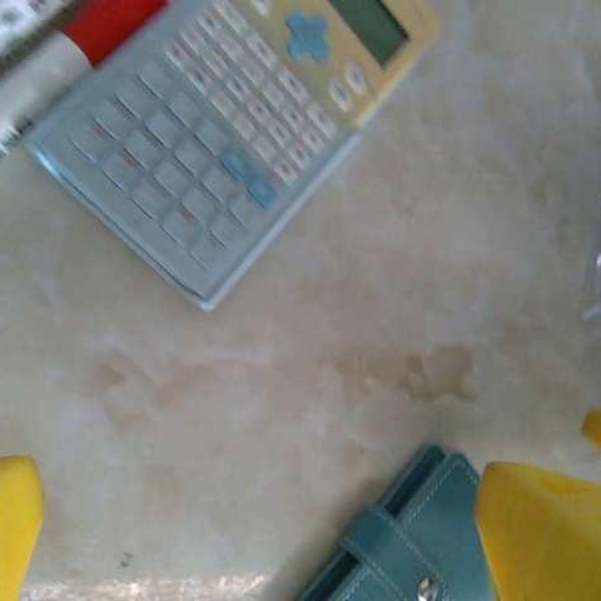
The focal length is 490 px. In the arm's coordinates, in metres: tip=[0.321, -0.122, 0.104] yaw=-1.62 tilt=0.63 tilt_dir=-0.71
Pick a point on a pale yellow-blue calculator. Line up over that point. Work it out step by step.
Pale yellow-blue calculator: pixel (198, 140)
Going straight down, the gripper lands at: (155, 405)
Offset right in the picture ≈ 0.010 m
Offset up in the picture ≈ 0.093 m
Picture right, in the arm's axes = (cos(yaw), sin(yaw)) = (cos(-1.62), sin(-1.62)) = (-0.049, -0.999)
Picture up, in the arm's axes = (-sin(yaw), cos(yaw)) = (0.999, -0.049)
Move = offset right × picture right + offset up × picture up = 0.010 × (-0.049, -0.999) + 0.093 × (0.999, -0.049) = (0.092, -0.015) m
Goal = tip + move = (0.321, -0.122) + (0.092, -0.015) = (0.413, -0.137) m
Length of the move = √(0.092² + (-0.015)²) = 0.093 m
Lined up already (within 0.02 m)? 0.093 ≥ 0.02, so no
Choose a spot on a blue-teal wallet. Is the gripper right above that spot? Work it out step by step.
Blue-teal wallet: pixel (412, 547)
Going straight down, the gripper lands at: (155, 405)
Offset right in the picture ≈ 0.101 m
Offset up in the picture ≈ -0.063 m
Picture right, in the arm's axes = (cos(yaw), sin(yaw)) = (cos(-1.62), sin(-1.62)) = (-0.049, -0.999)
Picture up, in the arm's axes = (-sin(yaw), cos(yaw)) = (0.999, -0.049)
Move = offset right × picture right + offset up × picture up = 0.101 × (-0.049, -0.999) + (-0.063) × (0.999, -0.049) = (-0.068, -0.098) m
Goal = tip + move = (0.321, -0.122) + (-0.068, -0.098) = (0.253, -0.220) m
Length of the move = √((-0.068)² + (-0.098)²) = 0.119 m
Lined up (within 0.02 m)? 0.119 ≥ 0.02, so no
